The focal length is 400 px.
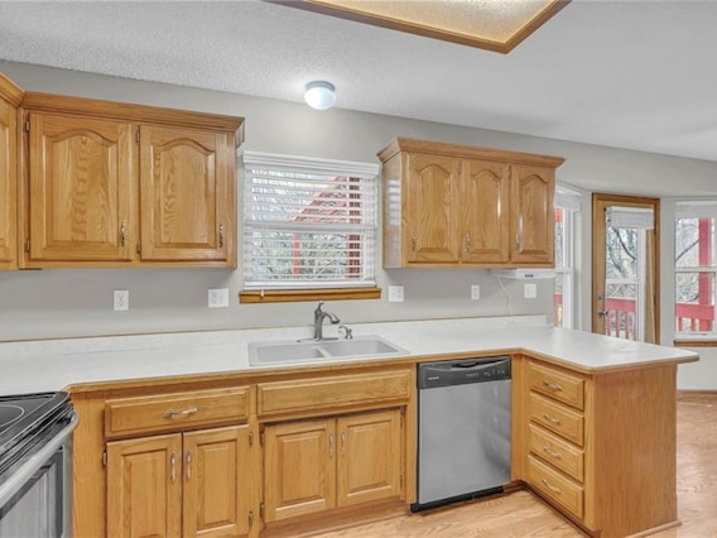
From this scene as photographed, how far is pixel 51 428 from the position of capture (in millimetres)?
1360

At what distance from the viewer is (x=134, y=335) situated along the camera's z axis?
2305 millimetres

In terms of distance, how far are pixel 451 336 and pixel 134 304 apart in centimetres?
197

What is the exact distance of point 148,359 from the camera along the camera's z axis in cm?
204

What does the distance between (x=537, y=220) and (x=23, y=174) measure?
299cm

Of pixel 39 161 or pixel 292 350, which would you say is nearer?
pixel 39 161

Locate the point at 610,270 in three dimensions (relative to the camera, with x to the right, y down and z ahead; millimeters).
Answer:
(2514, 19, 4011)

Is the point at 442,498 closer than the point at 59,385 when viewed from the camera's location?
No

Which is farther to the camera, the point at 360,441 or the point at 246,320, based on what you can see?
the point at 246,320

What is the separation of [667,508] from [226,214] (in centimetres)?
277

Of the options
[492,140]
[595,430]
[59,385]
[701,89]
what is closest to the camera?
[59,385]

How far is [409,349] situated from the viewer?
90.2 inches

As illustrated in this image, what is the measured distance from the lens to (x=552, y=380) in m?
2.14

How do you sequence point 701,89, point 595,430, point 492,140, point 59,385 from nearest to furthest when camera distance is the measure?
point 59,385
point 595,430
point 701,89
point 492,140

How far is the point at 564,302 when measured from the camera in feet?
12.6

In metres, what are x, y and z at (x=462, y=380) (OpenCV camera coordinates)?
(0.57, 0.61, 2.21)

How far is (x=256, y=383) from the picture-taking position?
189 cm

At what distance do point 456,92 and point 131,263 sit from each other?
2097 mm

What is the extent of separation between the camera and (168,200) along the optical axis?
211cm

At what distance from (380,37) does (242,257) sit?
146 cm

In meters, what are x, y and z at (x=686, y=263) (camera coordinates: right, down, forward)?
(3.48, -0.06, 4.26)

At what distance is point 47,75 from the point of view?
7.19ft

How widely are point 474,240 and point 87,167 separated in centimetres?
224
